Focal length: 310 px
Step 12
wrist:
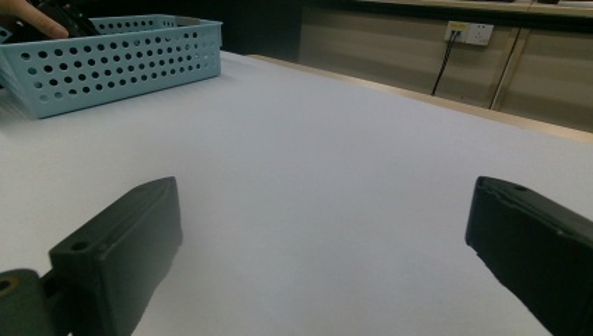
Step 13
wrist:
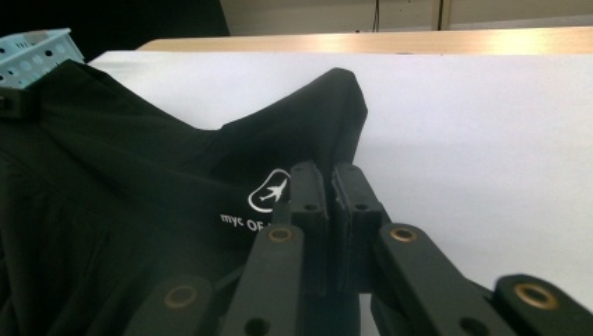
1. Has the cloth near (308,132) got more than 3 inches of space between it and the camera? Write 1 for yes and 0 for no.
1
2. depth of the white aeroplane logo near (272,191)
5.4 inches
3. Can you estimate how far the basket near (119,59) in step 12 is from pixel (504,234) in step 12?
17.6 inches
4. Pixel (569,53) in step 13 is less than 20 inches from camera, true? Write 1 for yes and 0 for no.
1
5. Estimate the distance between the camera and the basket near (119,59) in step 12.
15.3 inches
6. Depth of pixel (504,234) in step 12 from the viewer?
3.1 inches
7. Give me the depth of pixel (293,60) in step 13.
14.2 inches
